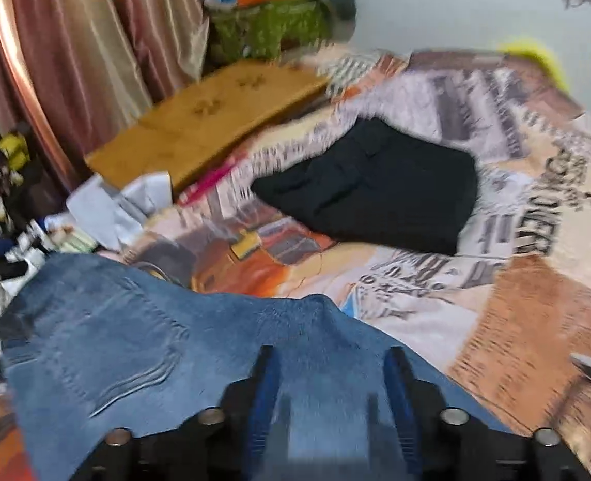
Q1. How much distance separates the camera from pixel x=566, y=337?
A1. 183 millimeters.

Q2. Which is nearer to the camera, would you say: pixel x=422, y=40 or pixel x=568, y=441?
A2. Pixel x=568, y=441.

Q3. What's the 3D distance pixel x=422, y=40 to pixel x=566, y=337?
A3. 1476 millimeters.

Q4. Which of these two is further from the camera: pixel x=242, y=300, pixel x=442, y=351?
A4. Pixel x=242, y=300.

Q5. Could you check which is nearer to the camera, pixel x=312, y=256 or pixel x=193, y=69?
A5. Pixel x=312, y=256.

